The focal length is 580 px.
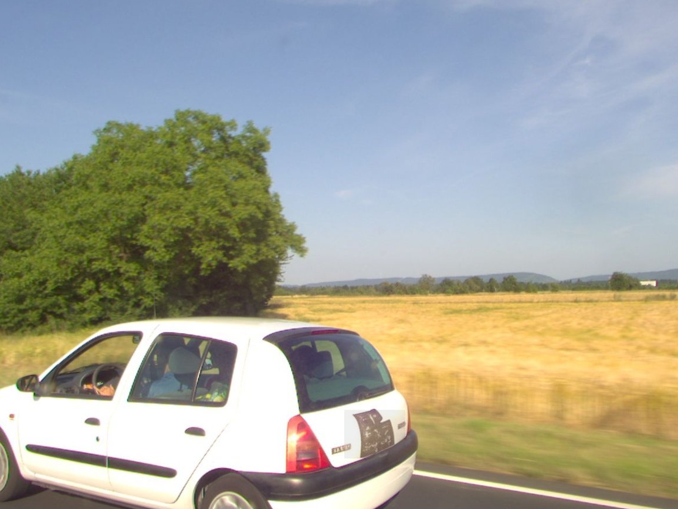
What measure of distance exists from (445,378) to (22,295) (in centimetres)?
2483

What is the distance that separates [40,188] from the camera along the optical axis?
116ft

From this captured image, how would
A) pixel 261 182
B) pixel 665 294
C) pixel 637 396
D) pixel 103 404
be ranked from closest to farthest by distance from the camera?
pixel 103 404 → pixel 637 396 → pixel 261 182 → pixel 665 294

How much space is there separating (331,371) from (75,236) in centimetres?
2523

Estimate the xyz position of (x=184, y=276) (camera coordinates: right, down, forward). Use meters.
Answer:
(-8.04, 1.14, 29.90)

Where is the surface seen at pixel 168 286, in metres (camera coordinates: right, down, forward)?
(-9.35, 1.71, 31.48)

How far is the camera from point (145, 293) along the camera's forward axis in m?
28.6

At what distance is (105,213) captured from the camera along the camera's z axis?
26429mm

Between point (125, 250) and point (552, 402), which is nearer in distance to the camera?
point (552, 402)

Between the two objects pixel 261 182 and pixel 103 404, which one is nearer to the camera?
pixel 103 404

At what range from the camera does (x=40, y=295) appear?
90.7 ft

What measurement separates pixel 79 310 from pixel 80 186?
20.4ft

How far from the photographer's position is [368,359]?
2.99 m

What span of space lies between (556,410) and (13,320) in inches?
1071

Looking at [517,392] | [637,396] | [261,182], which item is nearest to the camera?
[637,396]

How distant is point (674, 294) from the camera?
67.9m

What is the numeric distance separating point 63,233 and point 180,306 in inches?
290

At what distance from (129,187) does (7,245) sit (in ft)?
27.3

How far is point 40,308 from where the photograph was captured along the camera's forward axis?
2761cm

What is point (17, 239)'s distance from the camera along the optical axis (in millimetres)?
32172

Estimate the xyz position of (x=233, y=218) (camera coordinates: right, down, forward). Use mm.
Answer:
(-4718, -1530, 25769)

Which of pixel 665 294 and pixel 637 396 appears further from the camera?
pixel 665 294

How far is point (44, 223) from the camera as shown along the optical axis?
1196 inches
